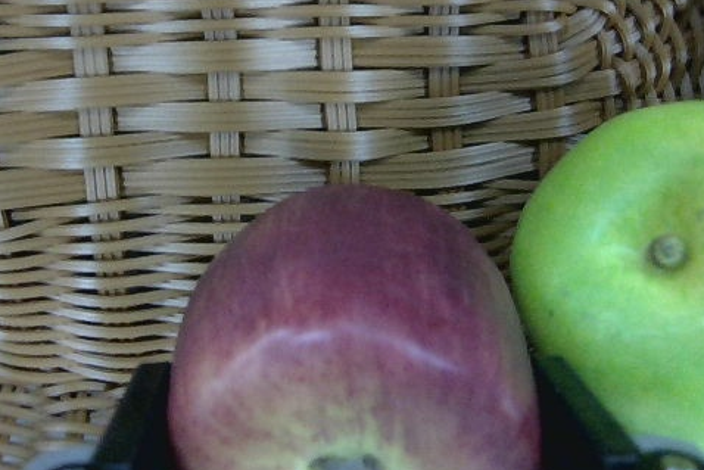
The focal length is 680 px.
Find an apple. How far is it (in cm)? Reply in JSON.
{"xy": [351, 354], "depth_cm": 11.9}
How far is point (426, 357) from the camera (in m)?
0.12
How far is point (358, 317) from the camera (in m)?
0.12
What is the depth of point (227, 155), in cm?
19.2
